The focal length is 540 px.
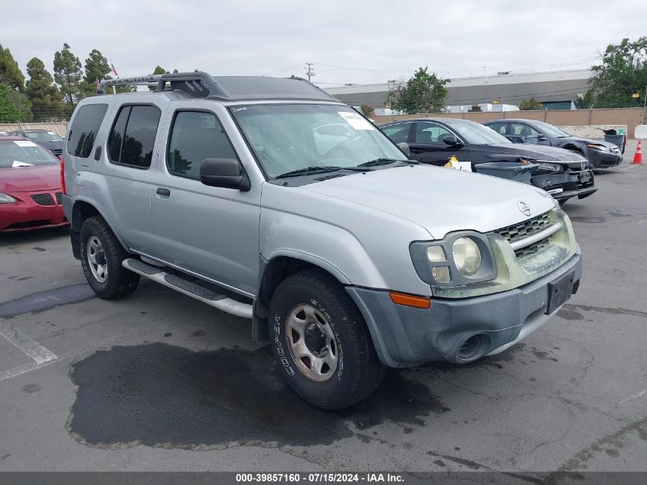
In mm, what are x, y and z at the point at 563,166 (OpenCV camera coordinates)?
(3987, -1257, 8953)

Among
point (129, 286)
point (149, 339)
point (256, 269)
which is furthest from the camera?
point (129, 286)

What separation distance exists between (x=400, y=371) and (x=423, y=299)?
1.30 m

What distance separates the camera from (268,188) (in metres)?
3.53

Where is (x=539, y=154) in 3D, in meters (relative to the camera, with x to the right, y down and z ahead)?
(3.72, -1.52, 9.29)

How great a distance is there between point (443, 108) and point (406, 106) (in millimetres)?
4220

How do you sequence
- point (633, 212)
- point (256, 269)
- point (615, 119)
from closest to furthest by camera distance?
point (256, 269), point (633, 212), point (615, 119)

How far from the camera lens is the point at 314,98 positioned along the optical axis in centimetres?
455

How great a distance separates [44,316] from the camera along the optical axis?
518cm

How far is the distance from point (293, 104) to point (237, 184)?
1.08m

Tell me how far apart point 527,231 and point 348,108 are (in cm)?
214

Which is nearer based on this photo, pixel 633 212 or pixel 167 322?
pixel 167 322

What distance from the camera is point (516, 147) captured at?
381 inches

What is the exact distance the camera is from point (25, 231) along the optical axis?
27.6ft

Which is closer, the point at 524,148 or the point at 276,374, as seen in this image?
the point at 276,374

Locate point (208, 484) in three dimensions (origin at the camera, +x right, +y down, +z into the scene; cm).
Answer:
(-59, 123, 275)

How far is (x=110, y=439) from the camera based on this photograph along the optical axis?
315 cm

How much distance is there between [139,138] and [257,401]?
8.57 feet

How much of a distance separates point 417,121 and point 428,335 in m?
8.42

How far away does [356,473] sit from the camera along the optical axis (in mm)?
2816

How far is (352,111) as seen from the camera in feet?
15.8

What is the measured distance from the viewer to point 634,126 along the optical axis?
3784cm
